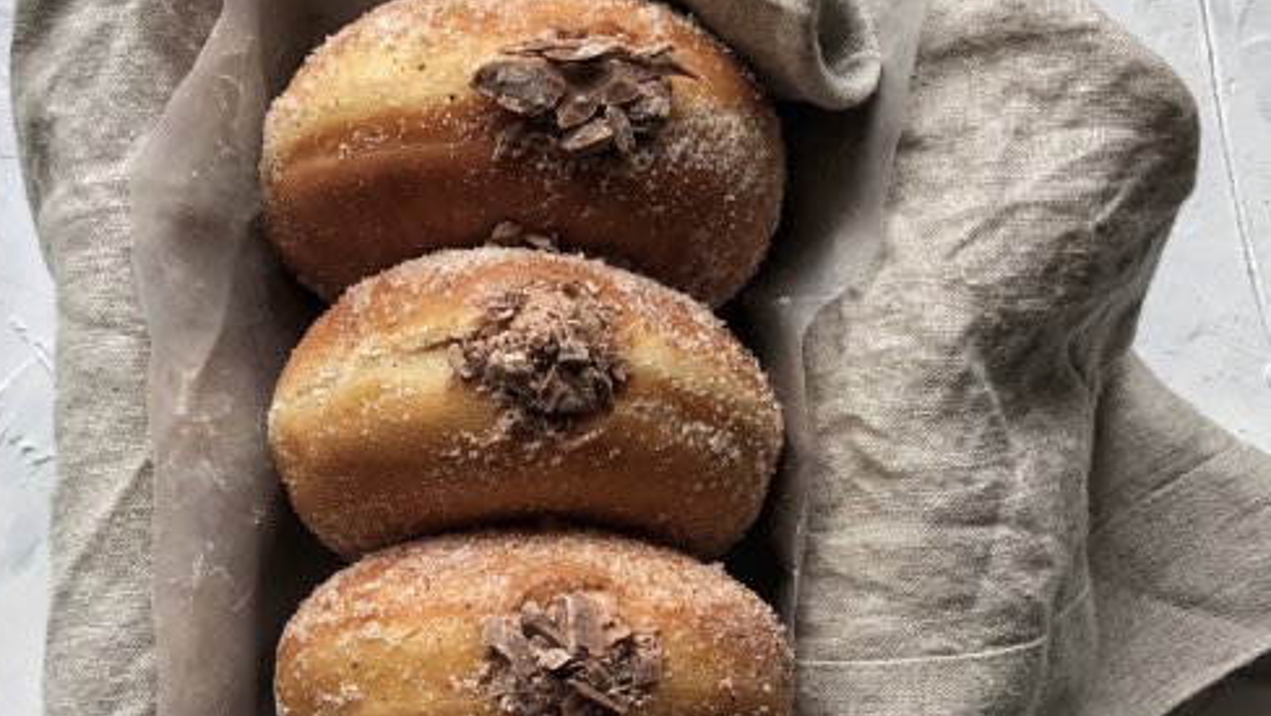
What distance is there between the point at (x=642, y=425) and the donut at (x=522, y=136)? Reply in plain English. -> distance from the point at (x=642, y=425) to the donut at (x=522, y=136) is roughly 2.2 inches
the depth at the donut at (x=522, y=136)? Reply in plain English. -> In this image, the depth of the donut at (x=522, y=136) is roughly 19.0 inches.
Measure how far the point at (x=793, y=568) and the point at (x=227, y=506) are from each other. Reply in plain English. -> The 3D distance between the point at (x=793, y=568) and the point at (x=227, y=506) comes to 4.2 inches.
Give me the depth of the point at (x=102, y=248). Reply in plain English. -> The camera depth at the point at (x=102, y=248) is 20.5 inches.
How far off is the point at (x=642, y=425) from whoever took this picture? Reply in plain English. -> The camera sees the point at (x=642, y=425) at a depth of 18.6 inches.
